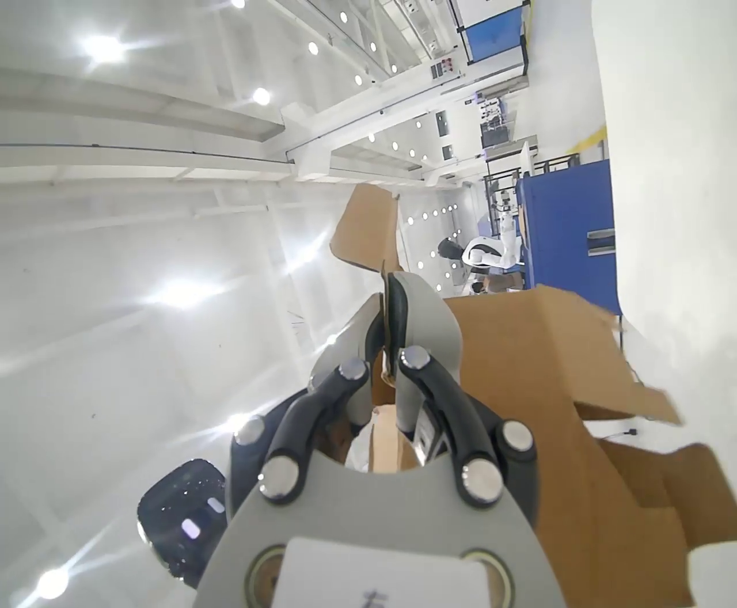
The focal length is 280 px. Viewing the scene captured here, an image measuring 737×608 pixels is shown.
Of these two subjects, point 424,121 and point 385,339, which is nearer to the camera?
point 385,339

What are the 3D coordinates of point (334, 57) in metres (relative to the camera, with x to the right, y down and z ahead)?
(-0.836, -4.800, 5.536)

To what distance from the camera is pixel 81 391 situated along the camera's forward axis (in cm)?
259.3

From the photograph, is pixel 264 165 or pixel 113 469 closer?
pixel 113 469

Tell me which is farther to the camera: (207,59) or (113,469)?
(207,59)

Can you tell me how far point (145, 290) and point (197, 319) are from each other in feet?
2.276

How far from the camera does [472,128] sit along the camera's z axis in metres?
6.618

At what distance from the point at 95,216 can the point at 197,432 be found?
286.1cm

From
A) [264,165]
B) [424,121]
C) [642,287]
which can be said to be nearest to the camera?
[642,287]

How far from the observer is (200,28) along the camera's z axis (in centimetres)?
332.6

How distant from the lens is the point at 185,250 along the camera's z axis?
3678 mm

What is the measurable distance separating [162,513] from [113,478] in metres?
3.548

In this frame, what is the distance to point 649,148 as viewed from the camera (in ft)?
1.268

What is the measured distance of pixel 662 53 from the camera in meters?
0.303

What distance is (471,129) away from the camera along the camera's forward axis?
6.644 m

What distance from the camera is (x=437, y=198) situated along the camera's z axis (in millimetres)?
8091

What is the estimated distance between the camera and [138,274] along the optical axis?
3.215m

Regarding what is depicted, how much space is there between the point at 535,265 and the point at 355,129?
4.944 m

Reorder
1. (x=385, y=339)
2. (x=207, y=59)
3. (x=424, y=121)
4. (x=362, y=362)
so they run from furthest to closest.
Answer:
(x=424, y=121), (x=207, y=59), (x=385, y=339), (x=362, y=362)

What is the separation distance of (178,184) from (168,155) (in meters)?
0.425

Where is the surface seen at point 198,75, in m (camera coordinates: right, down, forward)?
(-2.313, -2.798, 3.405)

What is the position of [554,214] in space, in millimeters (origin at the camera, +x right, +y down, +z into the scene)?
(738, -309, 1128)

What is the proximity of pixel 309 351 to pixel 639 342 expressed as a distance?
13.854ft
